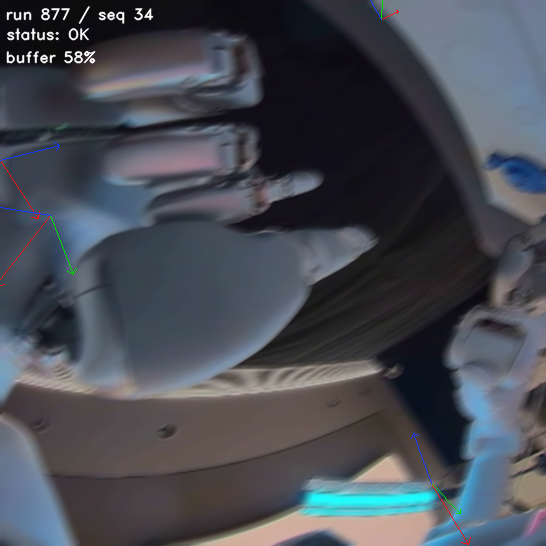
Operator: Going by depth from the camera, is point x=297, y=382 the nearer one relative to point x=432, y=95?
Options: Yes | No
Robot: No
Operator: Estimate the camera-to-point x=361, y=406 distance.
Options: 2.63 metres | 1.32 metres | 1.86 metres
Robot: 1.86 metres
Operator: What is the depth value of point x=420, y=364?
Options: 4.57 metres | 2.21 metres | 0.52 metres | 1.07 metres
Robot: 2.21 metres
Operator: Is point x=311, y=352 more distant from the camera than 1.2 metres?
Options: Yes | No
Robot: Yes
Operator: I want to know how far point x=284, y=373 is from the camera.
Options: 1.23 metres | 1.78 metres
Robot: 1.78 metres
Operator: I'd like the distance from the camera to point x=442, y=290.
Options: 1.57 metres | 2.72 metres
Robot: 1.57 metres
